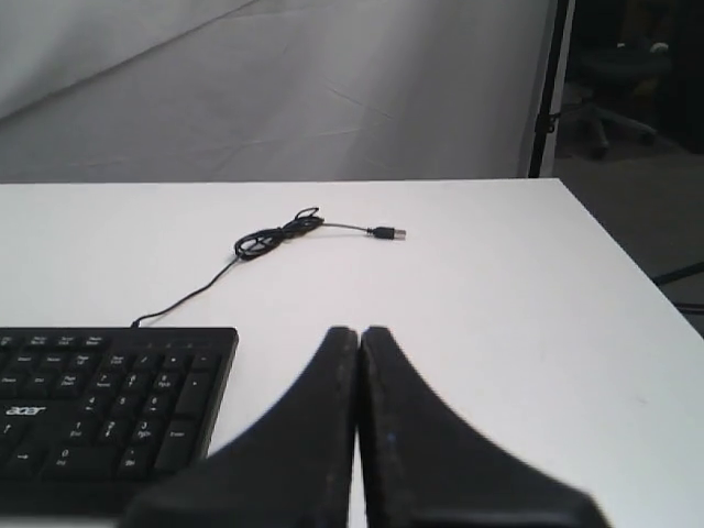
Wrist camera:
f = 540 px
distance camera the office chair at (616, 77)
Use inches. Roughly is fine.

95 inches

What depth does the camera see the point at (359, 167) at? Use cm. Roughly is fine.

104 centimetres

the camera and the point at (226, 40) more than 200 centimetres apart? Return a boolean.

False

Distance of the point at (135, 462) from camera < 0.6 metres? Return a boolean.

True

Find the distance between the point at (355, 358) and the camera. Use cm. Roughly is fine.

10 centimetres

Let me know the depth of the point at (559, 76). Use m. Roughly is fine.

0.99 metres

